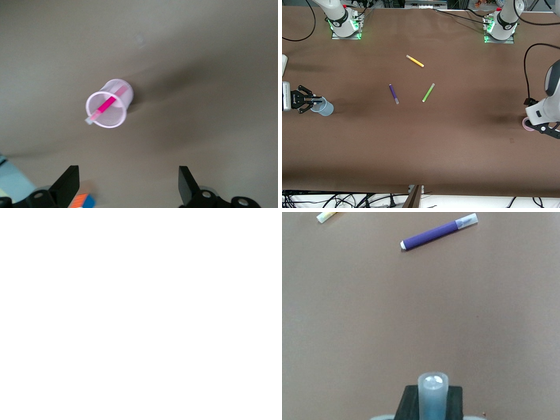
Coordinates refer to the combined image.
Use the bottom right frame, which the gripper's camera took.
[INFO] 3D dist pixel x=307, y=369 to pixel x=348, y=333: 7 centimeters.
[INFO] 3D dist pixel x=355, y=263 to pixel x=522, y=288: 28 centimeters.
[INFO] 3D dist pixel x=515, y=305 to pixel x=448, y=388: 25 centimeters.
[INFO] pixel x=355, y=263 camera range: 52 centimeters.
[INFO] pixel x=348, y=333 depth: 45 centimeters.
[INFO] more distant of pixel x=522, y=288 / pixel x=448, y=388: Pixel x=522, y=288.
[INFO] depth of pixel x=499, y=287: 40 centimeters.
